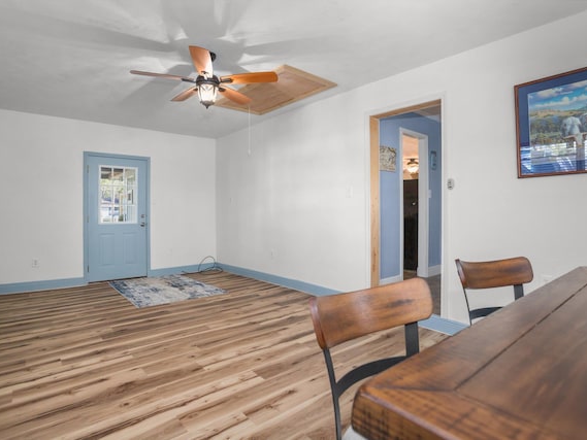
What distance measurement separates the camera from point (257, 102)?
170 inches

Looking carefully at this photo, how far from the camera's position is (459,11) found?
2.35 m

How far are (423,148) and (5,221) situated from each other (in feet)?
20.4

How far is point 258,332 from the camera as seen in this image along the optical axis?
3059 mm

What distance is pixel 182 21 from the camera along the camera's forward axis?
2.42 m

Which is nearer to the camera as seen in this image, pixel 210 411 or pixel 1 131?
pixel 210 411

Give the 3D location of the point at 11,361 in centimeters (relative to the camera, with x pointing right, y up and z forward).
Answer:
(-210, -106, 245)

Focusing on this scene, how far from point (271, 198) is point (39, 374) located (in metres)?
3.49

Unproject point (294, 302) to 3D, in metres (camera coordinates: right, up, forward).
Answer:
(0.01, -1.00, 4.06)

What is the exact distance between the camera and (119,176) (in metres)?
5.47

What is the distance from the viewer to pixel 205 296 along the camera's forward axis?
436cm

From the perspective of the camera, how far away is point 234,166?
5.95 metres

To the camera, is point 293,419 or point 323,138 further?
point 323,138

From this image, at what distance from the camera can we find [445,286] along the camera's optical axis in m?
3.07

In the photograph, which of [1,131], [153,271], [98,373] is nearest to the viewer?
[98,373]

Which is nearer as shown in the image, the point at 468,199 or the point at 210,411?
the point at 210,411

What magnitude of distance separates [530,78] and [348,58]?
146 centimetres

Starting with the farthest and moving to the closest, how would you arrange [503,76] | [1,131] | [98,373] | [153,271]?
[153,271] > [1,131] > [503,76] > [98,373]

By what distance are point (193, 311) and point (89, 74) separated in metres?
2.72

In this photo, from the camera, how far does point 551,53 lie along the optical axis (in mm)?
2475

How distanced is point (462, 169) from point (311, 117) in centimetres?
213

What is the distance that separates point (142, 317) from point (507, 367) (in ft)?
11.7

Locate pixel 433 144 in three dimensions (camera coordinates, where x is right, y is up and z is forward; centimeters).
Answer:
(231, 124, 554)
